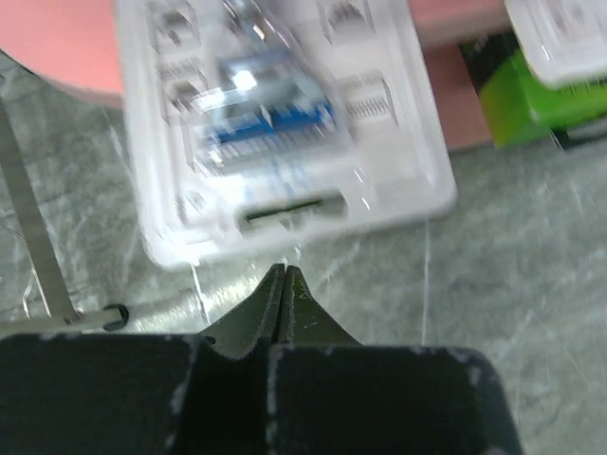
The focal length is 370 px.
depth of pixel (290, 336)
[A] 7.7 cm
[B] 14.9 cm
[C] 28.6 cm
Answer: [A]
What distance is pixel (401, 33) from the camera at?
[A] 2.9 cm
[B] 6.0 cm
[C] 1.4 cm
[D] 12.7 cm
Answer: [D]
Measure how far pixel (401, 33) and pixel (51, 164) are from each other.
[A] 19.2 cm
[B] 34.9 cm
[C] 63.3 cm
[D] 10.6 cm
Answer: [B]
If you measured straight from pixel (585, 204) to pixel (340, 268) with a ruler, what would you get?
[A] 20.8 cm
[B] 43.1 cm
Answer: [A]
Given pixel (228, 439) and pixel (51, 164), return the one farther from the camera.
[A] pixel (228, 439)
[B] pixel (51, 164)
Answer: [B]
